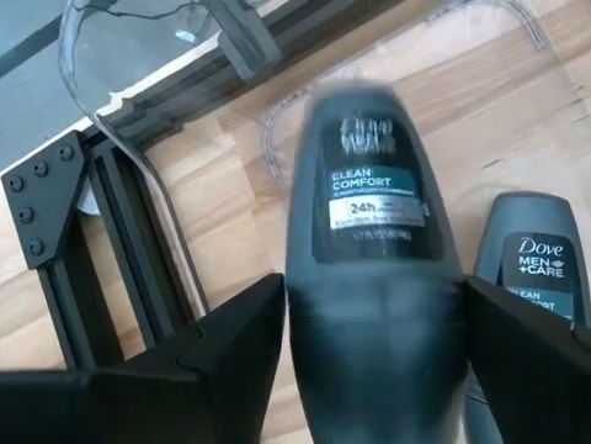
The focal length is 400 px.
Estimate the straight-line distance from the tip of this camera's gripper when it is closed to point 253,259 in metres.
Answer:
0.12

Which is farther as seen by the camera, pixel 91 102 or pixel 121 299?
pixel 121 299

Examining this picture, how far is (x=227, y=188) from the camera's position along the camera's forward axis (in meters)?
0.23

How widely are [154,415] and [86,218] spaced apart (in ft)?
0.78

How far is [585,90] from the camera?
16.3cm

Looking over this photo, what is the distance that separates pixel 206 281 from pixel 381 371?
0.531 ft

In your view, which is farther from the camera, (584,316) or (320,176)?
(584,316)

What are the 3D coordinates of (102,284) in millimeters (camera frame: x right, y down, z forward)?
(-116, 38, 253)

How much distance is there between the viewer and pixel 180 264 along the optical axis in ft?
0.77

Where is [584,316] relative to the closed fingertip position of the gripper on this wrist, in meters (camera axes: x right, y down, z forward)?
(0.082, 0.014, 0.024)

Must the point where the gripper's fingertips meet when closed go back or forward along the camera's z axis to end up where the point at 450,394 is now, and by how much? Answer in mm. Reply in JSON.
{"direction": "back", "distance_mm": 22}

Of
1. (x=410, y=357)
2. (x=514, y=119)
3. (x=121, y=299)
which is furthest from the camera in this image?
(x=121, y=299)

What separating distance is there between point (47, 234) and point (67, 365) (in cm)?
7.5

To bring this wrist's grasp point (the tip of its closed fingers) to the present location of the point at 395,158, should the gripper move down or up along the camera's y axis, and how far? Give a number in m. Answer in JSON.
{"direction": "up", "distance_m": 0.036}

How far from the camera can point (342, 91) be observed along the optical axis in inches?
4.45

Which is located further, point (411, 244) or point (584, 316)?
point (584, 316)

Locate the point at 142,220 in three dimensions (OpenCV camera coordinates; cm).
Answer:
(-8.4, -0.1, 23.1)

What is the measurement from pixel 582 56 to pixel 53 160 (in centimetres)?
27.8

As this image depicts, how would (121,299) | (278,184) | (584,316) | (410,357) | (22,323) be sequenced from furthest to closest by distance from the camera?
(22,323), (121,299), (278,184), (584,316), (410,357)

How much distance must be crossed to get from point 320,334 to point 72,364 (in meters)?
0.20

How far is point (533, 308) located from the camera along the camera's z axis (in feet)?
0.25

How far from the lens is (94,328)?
23.9cm

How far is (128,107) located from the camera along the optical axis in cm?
22.4

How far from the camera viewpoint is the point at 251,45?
0.644 ft

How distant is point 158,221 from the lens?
0.24m

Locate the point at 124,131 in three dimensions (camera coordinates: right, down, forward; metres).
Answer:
(-0.094, -0.050, 0.232)

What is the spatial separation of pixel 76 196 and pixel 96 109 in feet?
0.17
